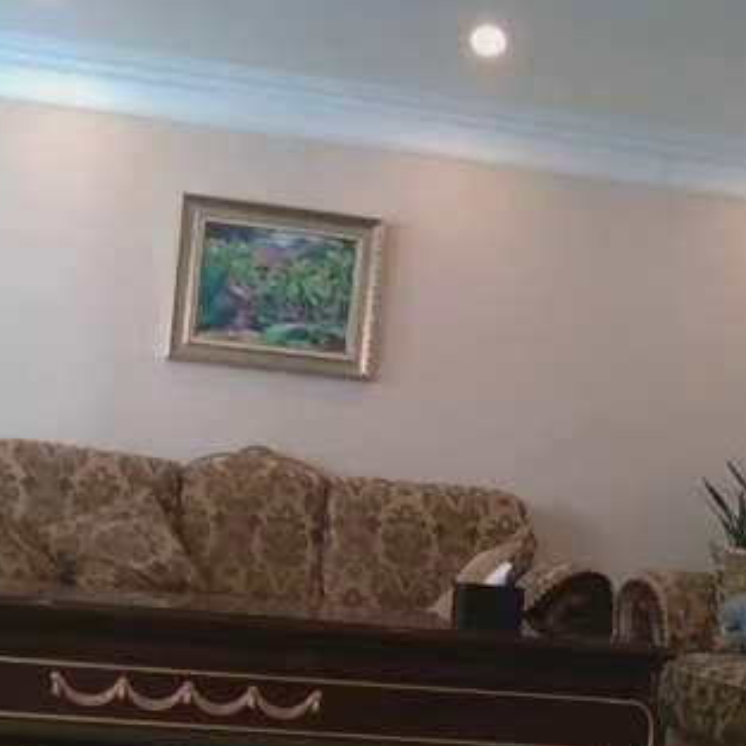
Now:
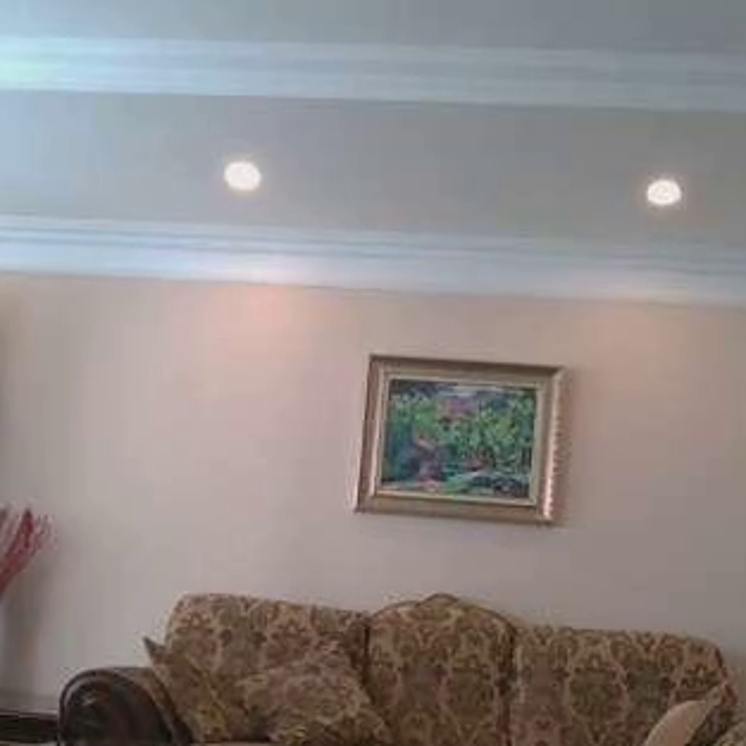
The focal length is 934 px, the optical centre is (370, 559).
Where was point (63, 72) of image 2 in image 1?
out of view
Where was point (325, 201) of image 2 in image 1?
[135, 15]
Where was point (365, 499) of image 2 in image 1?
[179, 347]
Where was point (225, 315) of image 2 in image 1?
[22, 138]
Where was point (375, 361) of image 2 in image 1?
[189, 201]
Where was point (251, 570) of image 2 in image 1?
[55, 418]
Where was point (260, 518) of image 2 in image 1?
[65, 363]
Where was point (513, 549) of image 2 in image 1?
[328, 403]
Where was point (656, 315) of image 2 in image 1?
[475, 174]
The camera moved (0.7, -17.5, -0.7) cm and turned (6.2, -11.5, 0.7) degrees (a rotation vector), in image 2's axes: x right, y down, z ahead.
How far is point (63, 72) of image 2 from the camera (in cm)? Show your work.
Same point in image 1: out of view, so can't triangulate
Depth ≈ 289.7 cm
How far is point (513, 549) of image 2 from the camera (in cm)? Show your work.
Same point in image 1: (328, 403)
Lens distortion: small
Without the rotation = (328, 403) rotated by (-6.2, 11.5, -0.7) degrees = (515, 504)
Parallax in y = 504 - 549 = -45 px
Pixels from centre = 504 - 559 = -55 px
Depth = (focal length * move down - pixels from centre * move ahead) / parallax = (934 * (-17.5) - (-55) * (-0.7)) / (-45) = (-16345 - 38.5) / (-45) = -16383.5 / (-45) = 364.1 cm
